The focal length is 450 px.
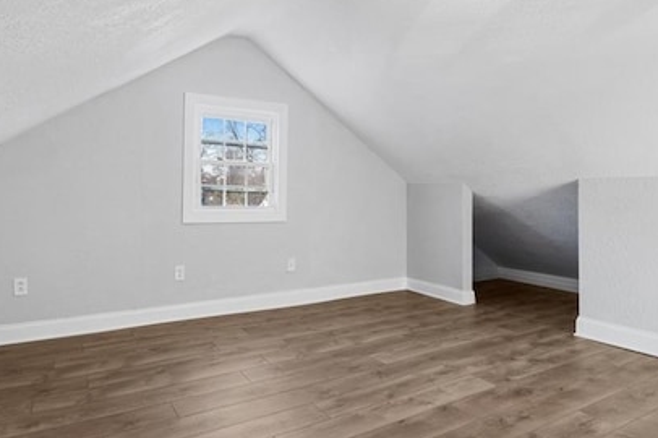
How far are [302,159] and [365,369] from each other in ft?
6.97

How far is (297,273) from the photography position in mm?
4160

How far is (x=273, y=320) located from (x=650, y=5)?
9.96ft

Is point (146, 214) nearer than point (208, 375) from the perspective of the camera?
No

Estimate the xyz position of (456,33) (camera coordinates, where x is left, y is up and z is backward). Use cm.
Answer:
(-71, 104, -247)

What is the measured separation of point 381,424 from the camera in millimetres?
1998

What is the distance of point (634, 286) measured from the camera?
2.97m

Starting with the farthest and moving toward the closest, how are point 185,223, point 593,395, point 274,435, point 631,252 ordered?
point 185,223, point 631,252, point 593,395, point 274,435

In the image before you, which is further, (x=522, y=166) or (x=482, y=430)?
(x=522, y=166)

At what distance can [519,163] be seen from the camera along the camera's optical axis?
11.1 ft

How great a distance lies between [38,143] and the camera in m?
3.04

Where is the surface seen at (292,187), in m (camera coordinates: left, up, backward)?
(0.34, 0.29, -4.10)

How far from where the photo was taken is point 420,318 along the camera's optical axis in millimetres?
3682

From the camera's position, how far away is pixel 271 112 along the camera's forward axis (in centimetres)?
395

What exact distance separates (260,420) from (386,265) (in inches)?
112

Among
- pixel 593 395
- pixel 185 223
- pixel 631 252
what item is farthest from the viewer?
pixel 185 223

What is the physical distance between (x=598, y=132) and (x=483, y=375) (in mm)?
1599

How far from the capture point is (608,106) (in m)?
2.47

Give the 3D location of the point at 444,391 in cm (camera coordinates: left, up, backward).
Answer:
(-59, -88, -232)

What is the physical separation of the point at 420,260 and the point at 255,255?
5.70 ft

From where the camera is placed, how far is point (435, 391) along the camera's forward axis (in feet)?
7.62

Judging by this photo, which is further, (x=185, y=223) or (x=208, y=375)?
(x=185, y=223)

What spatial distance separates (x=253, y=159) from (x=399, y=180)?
1631 mm
